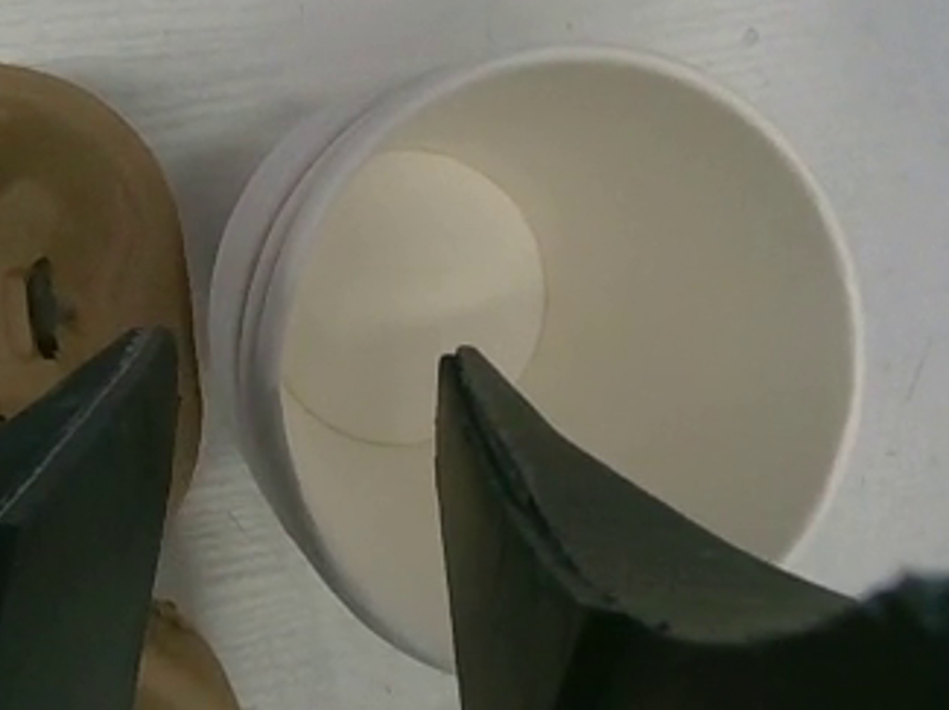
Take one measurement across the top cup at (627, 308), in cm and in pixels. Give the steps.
Real size: about 8.9 cm
Edge pixels: (240, 438), (839, 238)
Apparent size = sqrt((839 - 240)^2 + (438 - 238)^2) = 632 px
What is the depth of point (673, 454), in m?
0.190
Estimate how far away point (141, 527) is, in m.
0.124
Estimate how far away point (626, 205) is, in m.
0.191
